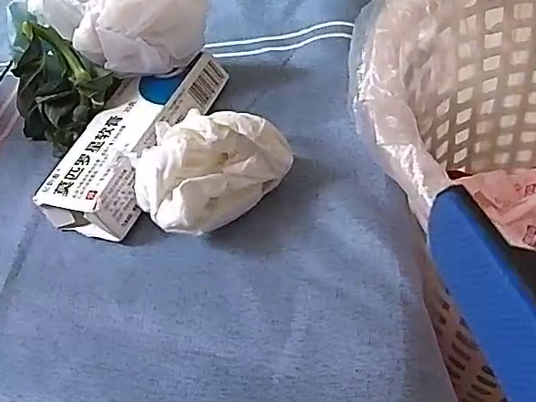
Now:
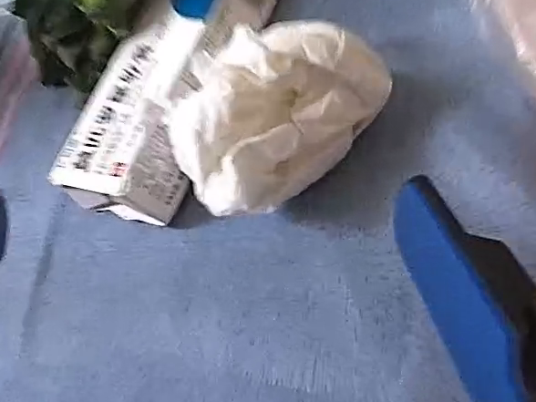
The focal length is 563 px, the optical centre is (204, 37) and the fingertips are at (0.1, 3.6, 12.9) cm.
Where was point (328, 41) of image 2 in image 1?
[253, 123]
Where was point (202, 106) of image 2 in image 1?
[164, 152]
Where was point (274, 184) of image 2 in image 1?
[205, 216]
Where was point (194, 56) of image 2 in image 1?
[156, 125]
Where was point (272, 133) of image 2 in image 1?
[209, 177]
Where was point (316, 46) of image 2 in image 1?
[245, 124]
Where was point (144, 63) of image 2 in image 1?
[115, 128]
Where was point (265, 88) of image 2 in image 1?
[208, 147]
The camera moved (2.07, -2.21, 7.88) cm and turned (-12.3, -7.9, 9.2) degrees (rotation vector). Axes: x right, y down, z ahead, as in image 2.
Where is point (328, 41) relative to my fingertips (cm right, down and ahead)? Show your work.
In image 1: (253, 123)
Lens distortion: small
With the camera's turn undone = (253, 123) rotated by (12.3, 7.9, -9.2) degrees = (336, -13)
Shift in y = -13 − 41 = -54 px
Pixels from centre = -13 − 37 = -50 px
Depth = (focal length × move down − pixels from centre × move ahead) / shift = (563 × (-2.21) − (-50) × 7.88) / (-54) = (-1244.23 − (-394)) / (-54) = -850.23 / (-54) = 15.7 cm
Right of the camera = (x − centre x) × depth / focal length = (328 − 204) × 15.7 / 563 = 3.5 cm
Down from the camera = (y − centre y) × depth / focal length = (41 − 37) × 15.7 / 563 = 0.1 cm
Offset = (right, down, depth) − fingertips = (3.5, 0.1, 15.7) − (0.1, 3.6, 12.9) = (3.4, -3.5, 2.8) cm
Between the fingers? no
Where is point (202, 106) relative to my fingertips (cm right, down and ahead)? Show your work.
In image 1: (164, 152)
Lens distortion: small
With the camera's turn undone = (164, 152) rotated by (12.3, 7.9, -9.2) degrees = (251, 29)
Shift in y = 29 − 106 = -77 px
Pixels from centre = 29 − 37 = -8 px
Depth = (focal length × move down − pixels from centre × move ahead) / shift = (563 × (-2.21) − (-8) × 7.88) / (-77) = (-1244.23 − (-63.04)) / (-77) = -1181.19 / (-77) = 15.3 cm
Right of the camera = (x − centre x) × depth / focal length = (202 − 204) × 15.3 / 563 = -0.1 cm
Down from the camera = (y − centre y) × depth / focal length = (106 − 37) × 15.3 / 563 = 1.9 cm
Offset = (right, down, depth) − fingertips = (-0.1, 1.9, 15.3) − (0.1, 3.6, 12.9) = (-0.2, -1.7, 2.4) cm
Between the fingers? no
